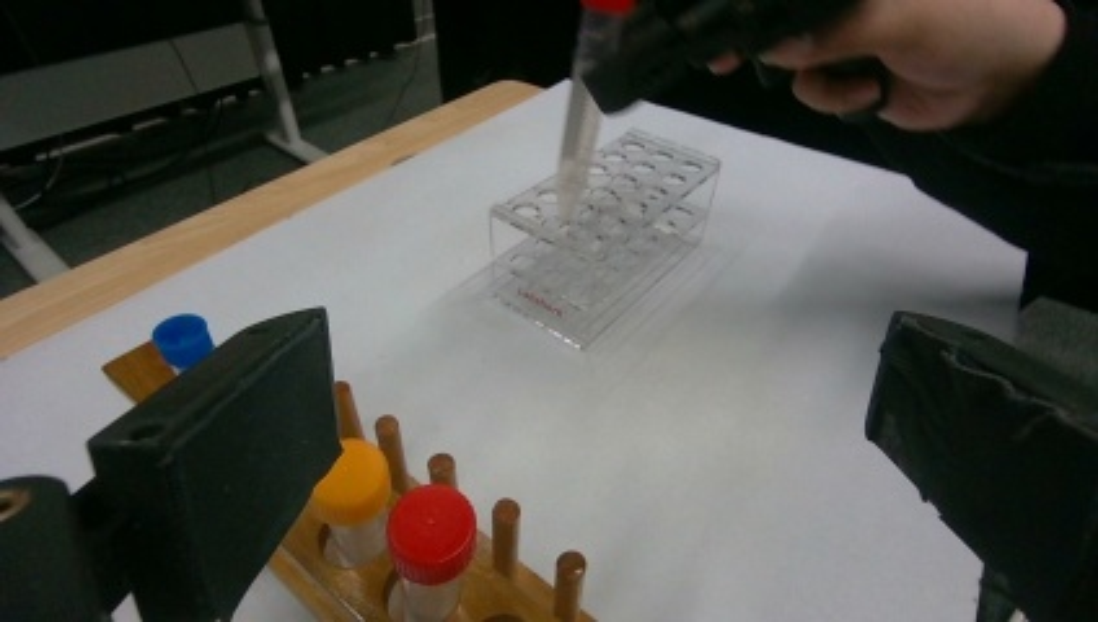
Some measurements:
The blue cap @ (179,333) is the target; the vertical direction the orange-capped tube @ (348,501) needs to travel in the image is up.
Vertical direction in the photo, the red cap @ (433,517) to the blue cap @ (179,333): up.
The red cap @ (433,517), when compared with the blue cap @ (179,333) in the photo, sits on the right.
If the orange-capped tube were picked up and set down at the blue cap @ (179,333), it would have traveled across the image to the left.
